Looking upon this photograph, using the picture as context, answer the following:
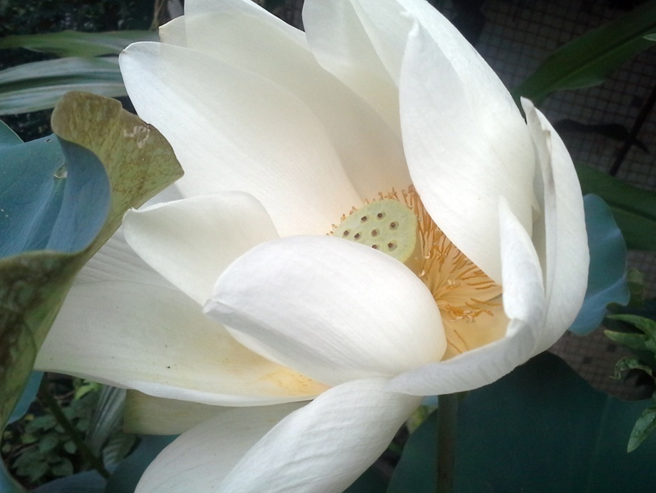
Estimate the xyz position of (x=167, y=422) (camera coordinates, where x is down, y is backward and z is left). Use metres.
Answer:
(0.08, -0.27, 0.07)

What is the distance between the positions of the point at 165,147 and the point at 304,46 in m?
0.10

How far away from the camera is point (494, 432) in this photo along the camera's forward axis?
1.28 feet

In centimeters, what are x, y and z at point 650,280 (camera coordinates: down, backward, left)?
(6, -98, -53)

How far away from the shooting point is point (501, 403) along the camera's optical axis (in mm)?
389

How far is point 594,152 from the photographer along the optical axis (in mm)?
886

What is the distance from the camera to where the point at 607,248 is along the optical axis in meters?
0.44

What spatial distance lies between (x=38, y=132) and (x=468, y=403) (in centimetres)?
111

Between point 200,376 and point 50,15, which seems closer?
point 200,376

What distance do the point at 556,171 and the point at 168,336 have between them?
0.16 meters

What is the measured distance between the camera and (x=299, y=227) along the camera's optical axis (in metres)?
0.31

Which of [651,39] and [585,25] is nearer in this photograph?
[651,39]

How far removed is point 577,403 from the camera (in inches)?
15.4

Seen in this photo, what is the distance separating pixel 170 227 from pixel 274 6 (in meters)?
0.73

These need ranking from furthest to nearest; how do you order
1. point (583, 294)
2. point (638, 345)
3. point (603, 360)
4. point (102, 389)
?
point (603, 360) > point (102, 389) > point (638, 345) > point (583, 294)

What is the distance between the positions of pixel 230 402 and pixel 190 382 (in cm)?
3

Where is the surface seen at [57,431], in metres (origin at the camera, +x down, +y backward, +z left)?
(0.28, -0.91, 0.41)

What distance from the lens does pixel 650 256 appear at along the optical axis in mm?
964

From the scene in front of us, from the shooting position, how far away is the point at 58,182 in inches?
10.6

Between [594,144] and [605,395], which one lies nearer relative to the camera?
[605,395]

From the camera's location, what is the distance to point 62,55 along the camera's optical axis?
85cm

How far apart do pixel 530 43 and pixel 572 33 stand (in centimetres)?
5

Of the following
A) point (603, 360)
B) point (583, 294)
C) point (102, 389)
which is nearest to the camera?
point (583, 294)
